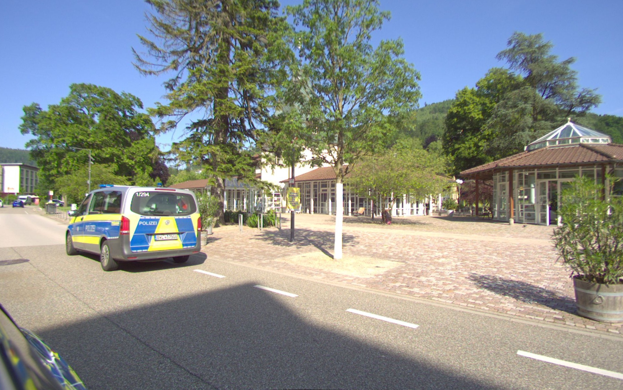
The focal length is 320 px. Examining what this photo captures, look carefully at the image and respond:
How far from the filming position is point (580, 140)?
19.1m

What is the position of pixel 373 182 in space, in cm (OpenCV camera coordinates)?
(377, -63, 1820)

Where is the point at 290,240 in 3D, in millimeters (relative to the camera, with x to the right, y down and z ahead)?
(-594, 1713, 12213)

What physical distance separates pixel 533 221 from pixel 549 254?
12509 millimetres

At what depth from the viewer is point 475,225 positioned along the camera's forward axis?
19.9 meters

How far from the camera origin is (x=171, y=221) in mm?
6349

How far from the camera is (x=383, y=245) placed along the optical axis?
1091 cm

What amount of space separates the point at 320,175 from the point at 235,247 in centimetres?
2220

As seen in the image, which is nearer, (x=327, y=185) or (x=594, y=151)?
(x=594, y=151)

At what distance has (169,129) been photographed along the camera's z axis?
57.5 ft

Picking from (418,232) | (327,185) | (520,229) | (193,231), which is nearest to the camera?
(193,231)

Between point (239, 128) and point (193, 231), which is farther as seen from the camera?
point (239, 128)

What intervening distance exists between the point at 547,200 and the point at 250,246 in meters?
16.9

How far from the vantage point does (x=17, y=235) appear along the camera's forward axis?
15374 mm

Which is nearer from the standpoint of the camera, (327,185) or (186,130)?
(186,130)

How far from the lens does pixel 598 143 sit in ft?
62.6

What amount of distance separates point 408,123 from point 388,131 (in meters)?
1.15

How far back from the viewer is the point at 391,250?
32.6 ft

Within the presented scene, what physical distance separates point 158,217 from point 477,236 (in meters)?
11.9

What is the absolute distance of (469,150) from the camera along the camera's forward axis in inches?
1936

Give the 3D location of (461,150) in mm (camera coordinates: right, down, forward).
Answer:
(23944, -6477, 49964)

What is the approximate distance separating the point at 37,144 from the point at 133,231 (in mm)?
71415

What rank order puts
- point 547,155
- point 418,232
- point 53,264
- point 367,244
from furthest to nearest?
point 547,155, point 418,232, point 367,244, point 53,264
